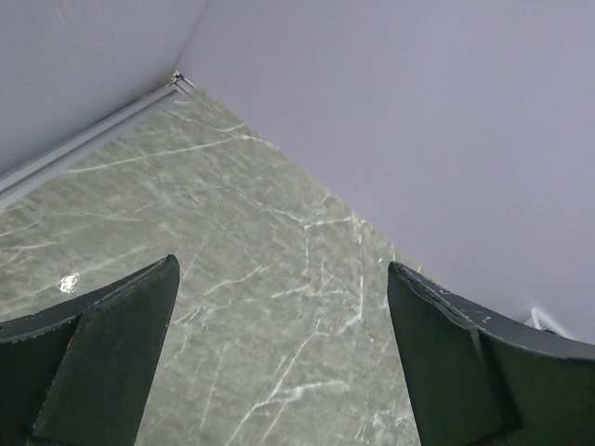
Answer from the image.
Question: Point (363, 13) is it farther from camera than point (350, 180)? Yes or no?
Answer: no

Question: Where along the depth axis is point (267, 389), counting from the camera?
Answer: 434 mm

Question: What is the depth value of point (287, 259)?
Answer: 587 mm

Question: Point (343, 322) and point (402, 226): which is further from the camera?
Answer: point (402, 226)

Question: Could you estimate how far point (343, 76) is from the camera?
Answer: 652 mm

